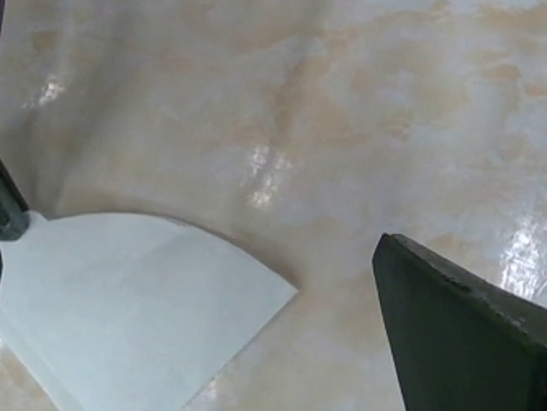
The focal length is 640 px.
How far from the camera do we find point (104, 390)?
0.28 metres

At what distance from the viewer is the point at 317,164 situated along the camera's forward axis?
26.7 cm

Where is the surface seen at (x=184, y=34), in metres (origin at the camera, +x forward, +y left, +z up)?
(0.273, 0.039, 0.075)

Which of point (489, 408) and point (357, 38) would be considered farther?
point (357, 38)

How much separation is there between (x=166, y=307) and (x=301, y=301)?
5.9 centimetres

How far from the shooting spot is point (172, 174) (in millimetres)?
276

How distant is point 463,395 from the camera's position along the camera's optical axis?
0.355ft

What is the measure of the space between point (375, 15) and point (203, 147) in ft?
0.29

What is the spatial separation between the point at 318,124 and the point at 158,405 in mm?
140

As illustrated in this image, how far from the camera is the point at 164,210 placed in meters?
0.28

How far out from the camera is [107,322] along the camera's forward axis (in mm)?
283

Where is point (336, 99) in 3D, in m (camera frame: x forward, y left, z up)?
(0.264, -0.026, 0.044)

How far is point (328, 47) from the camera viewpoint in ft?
0.87

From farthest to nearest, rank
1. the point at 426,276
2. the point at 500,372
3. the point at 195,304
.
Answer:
the point at 195,304
the point at 426,276
the point at 500,372

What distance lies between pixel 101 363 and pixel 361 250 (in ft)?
0.41

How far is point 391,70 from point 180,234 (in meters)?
0.11

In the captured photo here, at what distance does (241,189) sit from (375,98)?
0.07 metres

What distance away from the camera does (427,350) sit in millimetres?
123

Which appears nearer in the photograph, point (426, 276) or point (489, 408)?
point (489, 408)

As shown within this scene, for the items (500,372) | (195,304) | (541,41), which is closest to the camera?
(500,372)

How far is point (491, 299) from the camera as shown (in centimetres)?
10.7

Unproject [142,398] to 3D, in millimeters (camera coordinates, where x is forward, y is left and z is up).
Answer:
(282, 58, -85)

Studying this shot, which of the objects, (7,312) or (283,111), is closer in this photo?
(283,111)
